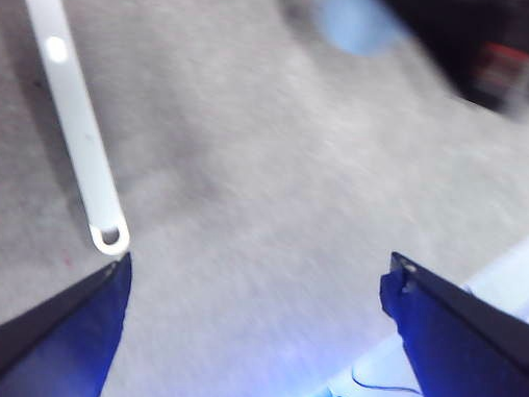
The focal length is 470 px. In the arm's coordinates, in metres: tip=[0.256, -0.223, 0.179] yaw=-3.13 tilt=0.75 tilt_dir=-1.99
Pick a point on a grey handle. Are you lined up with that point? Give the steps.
Grey handle: at (51, 32)
Going straight down, the gripper lands at: (159, 301)
Error right in the picture ≈ -0.076 m
Error up in the picture ≈ 0.154 m
Picture right, in the arm's axes = (cos(yaw), sin(yaw)) = (cos(-3.13), sin(-3.13)) = (-1.000, -0.012)
Picture up, in the arm's axes = (-sin(yaw), cos(yaw)) = (0.012, -1.000)
Move = error right × picture right + error up × picture up = -0.076 × (-1.000, -0.012) + 0.154 × (0.012, -1.000) = (0.078, -0.153) m
Target = tip + move = (0.256, -0.223) + (0.078, -0.153) = (0.334, -0.376) m
Distance to move = √(0.078² + (-0.153)²) = 0.172 m
Lined up (within 0.02 m)? 0.172 ≥ 0.02, so no
